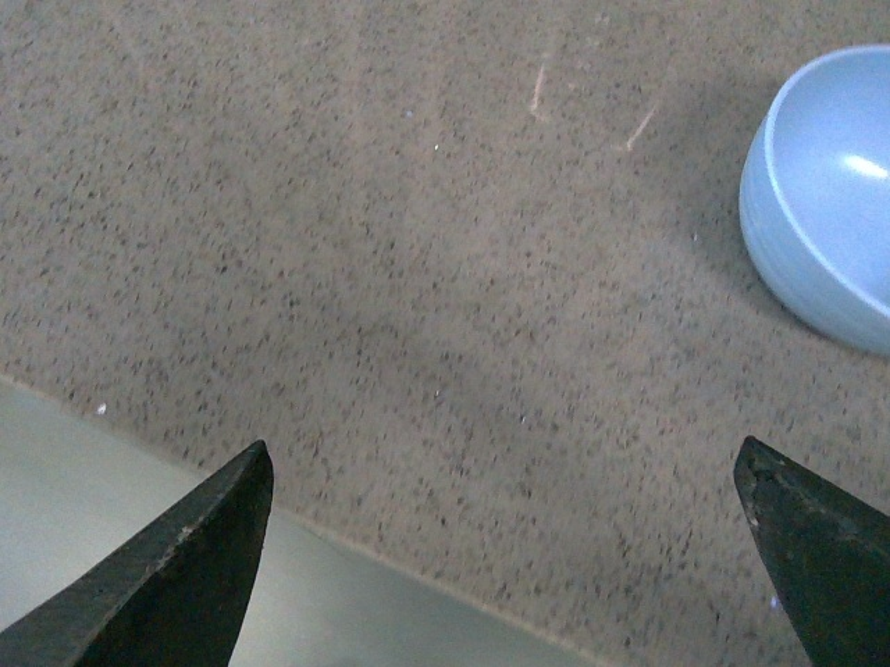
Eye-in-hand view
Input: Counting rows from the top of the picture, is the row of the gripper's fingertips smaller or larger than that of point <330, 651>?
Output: smaller
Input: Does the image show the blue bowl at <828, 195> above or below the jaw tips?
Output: above
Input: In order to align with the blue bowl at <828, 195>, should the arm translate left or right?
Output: right
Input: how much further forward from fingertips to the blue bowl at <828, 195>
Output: 7.3 in
